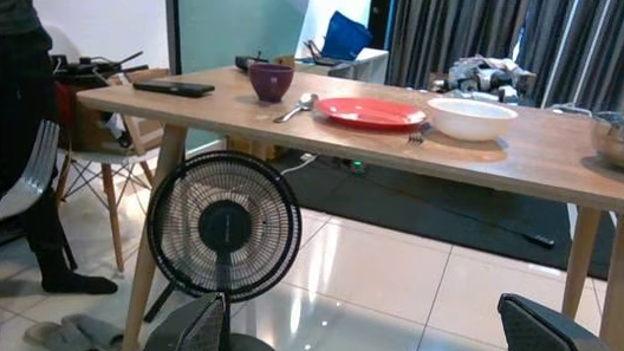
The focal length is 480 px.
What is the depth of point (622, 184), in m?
0.692
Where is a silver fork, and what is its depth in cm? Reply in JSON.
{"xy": [34, 179], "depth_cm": 114.2}
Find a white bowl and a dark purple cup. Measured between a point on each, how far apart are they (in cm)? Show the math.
White bowl: pixel (466, 119), depth ≈ 81.0 cm
Dark purple cup: pixel (271, 80), depth ≈ 92.6 cm
Gap across the image ≈ 36.0 cm
Depth gap = 92.6 − 81.0 = 11.6 cm
Distance = √(gap across the image² + depth gap²) = √(36.0² + 11.6²) = 37.8 cm
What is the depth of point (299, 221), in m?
1.020
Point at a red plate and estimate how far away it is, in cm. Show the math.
Location: (355, 111)
Edges: (319, 110), (425, 116)
Apparent size = √((425 − 319)² + (116 − 110)²) = 106 px
Real size ≈ 19.8 cm
Distance = focal length × real size ÷ apparent size = 480 × 19.8 ÷ 106 = 89.7 cm
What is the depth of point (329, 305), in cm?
148.7
